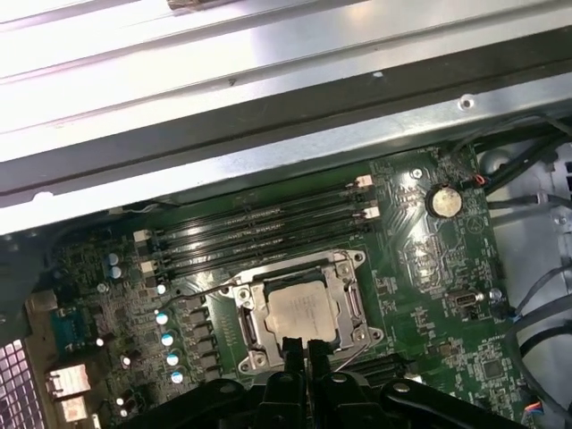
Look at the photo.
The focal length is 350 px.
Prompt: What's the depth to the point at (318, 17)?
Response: approximately 26.8 cm

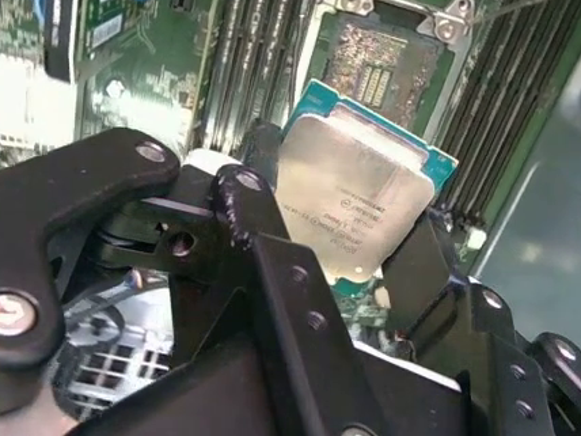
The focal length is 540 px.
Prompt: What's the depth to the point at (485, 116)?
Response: approximately 26.9 cm

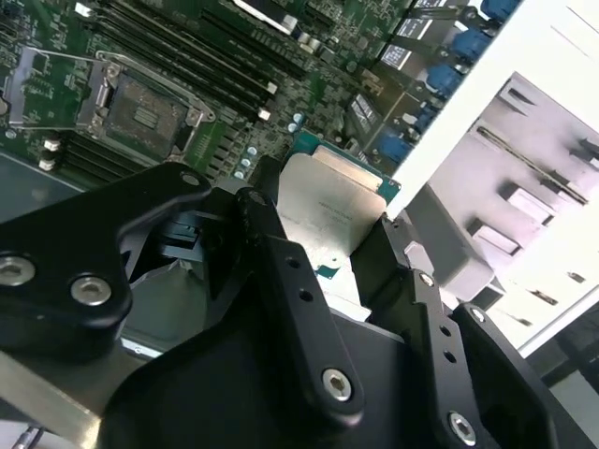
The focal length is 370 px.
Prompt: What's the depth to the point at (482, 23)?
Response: approximately 18.1 cm

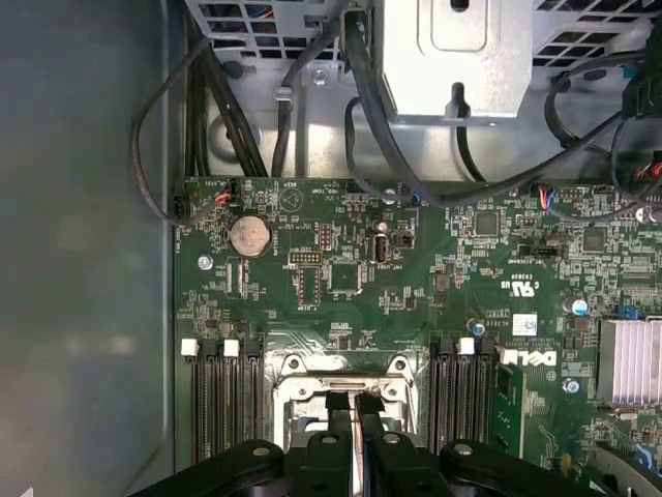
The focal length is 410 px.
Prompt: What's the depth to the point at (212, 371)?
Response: approximately 21.3 cm

